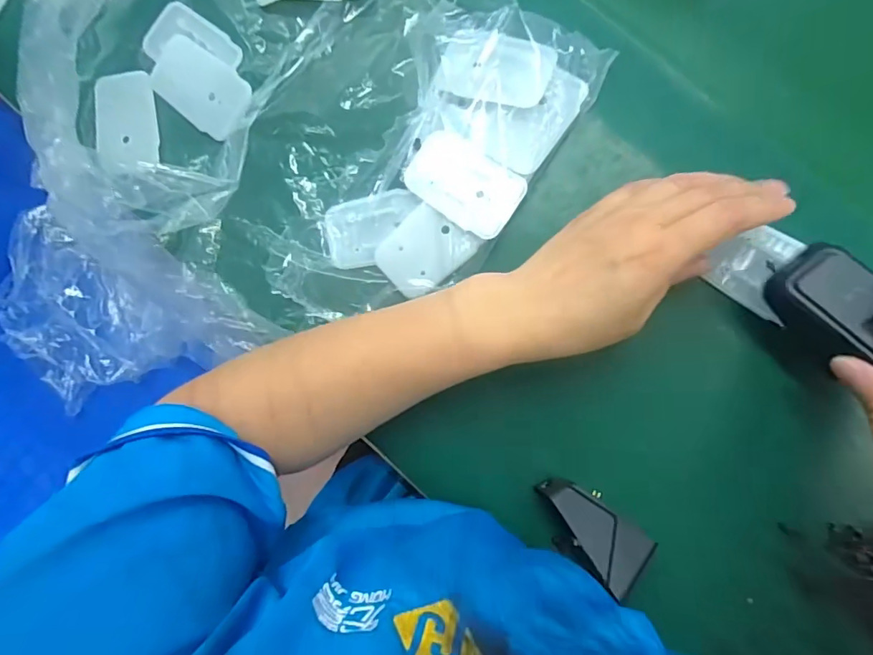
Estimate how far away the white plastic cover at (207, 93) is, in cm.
33.4
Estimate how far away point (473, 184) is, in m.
0.297
